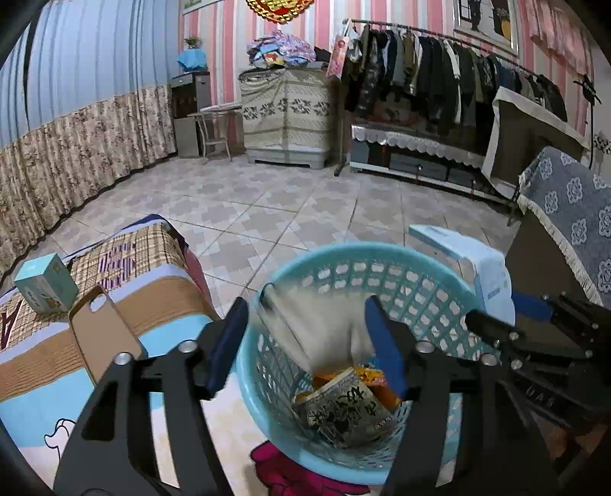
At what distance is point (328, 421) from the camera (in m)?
0.240

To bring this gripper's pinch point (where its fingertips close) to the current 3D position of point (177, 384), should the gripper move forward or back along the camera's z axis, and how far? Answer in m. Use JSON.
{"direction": "back", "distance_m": 0.078}

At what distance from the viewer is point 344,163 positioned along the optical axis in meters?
2.024

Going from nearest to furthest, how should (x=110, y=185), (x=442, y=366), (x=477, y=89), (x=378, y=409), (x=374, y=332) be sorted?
1. (x=442, y=366)
2. (x=374, y=332)
3. (x=378, y=409)
4. (x=477, y=89)
5. (x=110, y=185)

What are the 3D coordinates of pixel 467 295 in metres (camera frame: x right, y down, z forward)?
(0.180, 0.059, 0.213)

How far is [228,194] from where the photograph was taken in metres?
1.550

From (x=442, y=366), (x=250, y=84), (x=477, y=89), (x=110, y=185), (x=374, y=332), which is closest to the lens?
(x=442, y=366)

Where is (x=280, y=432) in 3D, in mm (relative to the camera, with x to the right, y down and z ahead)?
(-16, 123, 116)

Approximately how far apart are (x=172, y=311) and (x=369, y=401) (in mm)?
253

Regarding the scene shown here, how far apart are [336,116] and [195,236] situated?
151.7cm

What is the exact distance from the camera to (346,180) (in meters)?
1.773

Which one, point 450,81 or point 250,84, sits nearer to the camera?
point 450,81

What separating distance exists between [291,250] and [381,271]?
0.804 metres

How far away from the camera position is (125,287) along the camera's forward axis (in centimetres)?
23.1

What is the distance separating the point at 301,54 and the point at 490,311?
6.513 feet

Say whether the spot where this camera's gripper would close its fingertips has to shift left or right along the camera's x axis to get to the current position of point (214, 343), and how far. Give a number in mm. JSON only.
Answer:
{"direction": "left", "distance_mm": 33}

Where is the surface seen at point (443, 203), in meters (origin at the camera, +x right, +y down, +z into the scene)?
(1.028, -0.289, 1.523)

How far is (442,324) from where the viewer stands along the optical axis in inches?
9.63

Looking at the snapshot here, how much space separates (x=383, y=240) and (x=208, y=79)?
8.408 feet

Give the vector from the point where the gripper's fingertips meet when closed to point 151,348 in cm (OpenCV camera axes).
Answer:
(-14.6, 6.6, 4.2)

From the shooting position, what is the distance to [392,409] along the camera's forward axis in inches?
9.44

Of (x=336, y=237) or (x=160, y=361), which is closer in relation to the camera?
(x=160, y=361)

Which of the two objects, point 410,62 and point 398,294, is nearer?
point 398,294

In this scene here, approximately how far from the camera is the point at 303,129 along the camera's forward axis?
1.761 meters

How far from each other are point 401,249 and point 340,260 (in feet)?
0.247

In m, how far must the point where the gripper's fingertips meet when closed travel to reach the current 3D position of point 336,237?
1.036

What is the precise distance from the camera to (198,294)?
0.850 ft
